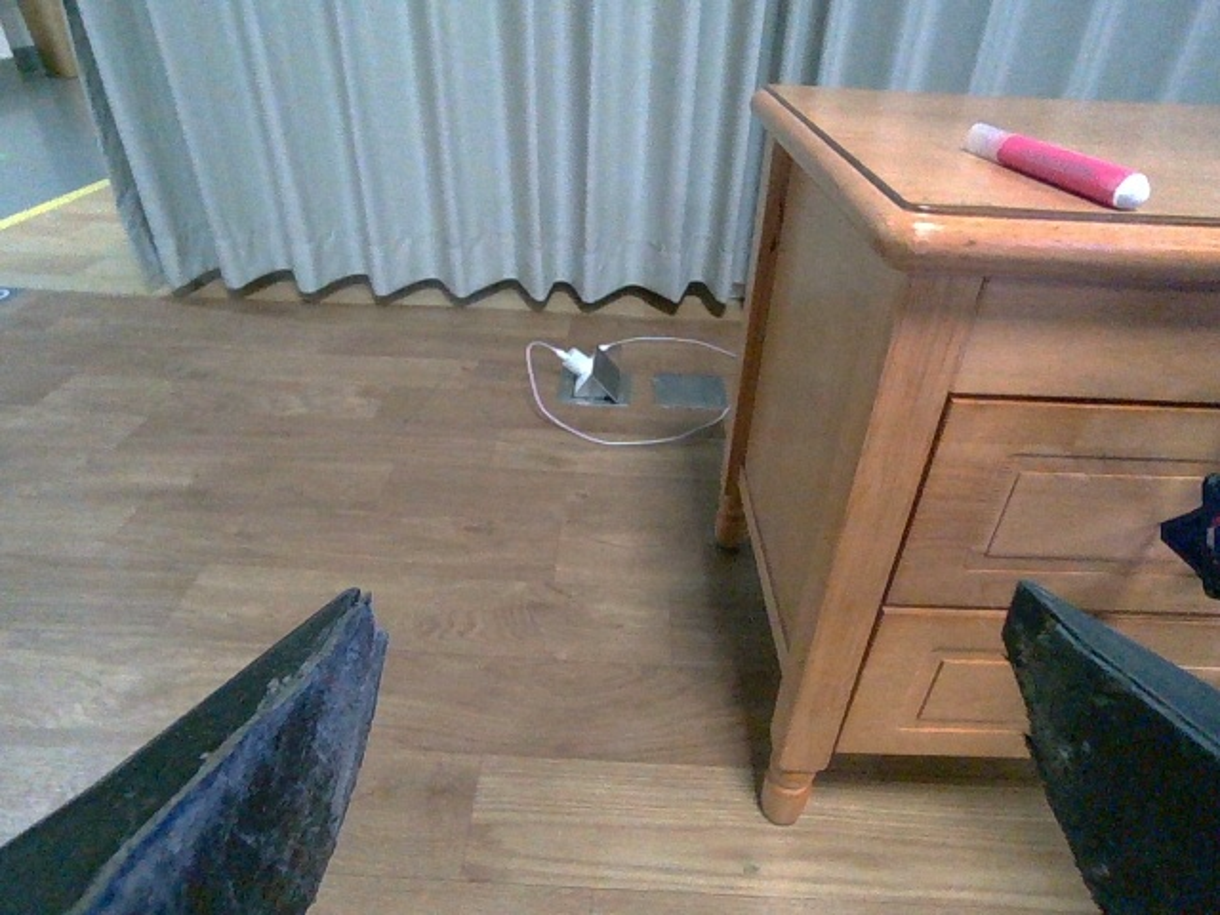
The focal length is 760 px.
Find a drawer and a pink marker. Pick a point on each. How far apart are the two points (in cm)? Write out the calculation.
Drawer: pixel (1053, 494), depth ≈ 43.6 cm
Pink marker: pixel (1116, 185), depth ≈ 34.1 cm
Offset across the image ≈ 14.6 cm
Depth offset = 43.6 - 34.1 = 9.5 cm
Distance = √(offset across the image² + depth offset²) = √(14.6² + 9.5²) = 17.4 cm
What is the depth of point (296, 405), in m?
1.23
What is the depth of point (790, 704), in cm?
55.9
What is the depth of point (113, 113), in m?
1.28
